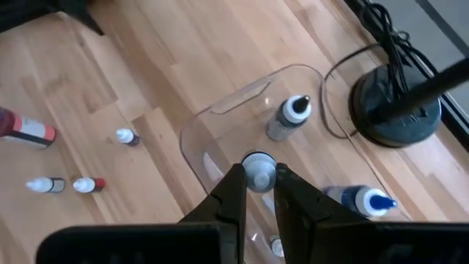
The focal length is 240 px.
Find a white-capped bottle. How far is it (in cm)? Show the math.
Pixel: (45, 184)
Opposite edges: (26, 184), (64, 184)
Span in the image = 64 − 26 = 38 px
Real span ≈ 4.5 cm
Distance = focal length × real span ÷ span in the image = 240 × 4.5 ÷ 38 = 28.4 cm
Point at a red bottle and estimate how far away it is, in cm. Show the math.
Pixel: (22, 129)
Opposite edges: (20, 141), (29, 118)
Span in the image = √((29 − 20)² + (141 − 118)²) = 25 px
Real span ≈ 2.8 cm
Distance = focal length × real span ÷ span in the image = 240 × 2.8 ÷ 25 = 26.9 cm
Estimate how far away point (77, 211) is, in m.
0.301
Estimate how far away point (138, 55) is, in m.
0.356
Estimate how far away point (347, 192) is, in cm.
27.2
